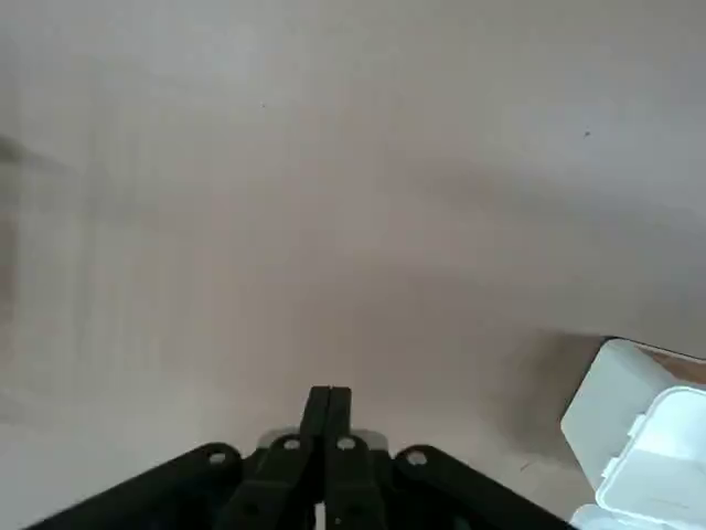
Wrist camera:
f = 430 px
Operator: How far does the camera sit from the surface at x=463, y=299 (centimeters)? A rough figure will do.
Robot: 46 cm
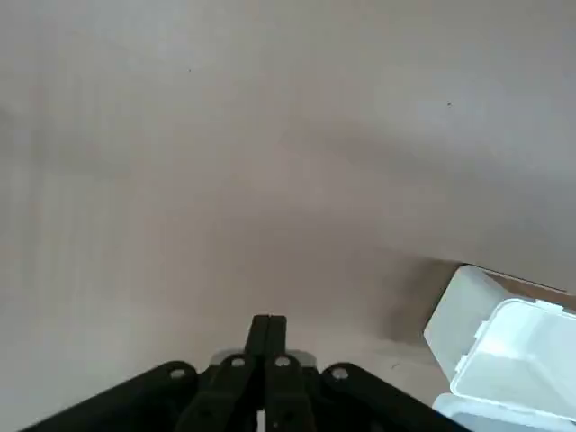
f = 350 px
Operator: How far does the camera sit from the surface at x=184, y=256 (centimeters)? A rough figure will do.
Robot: 47 cm
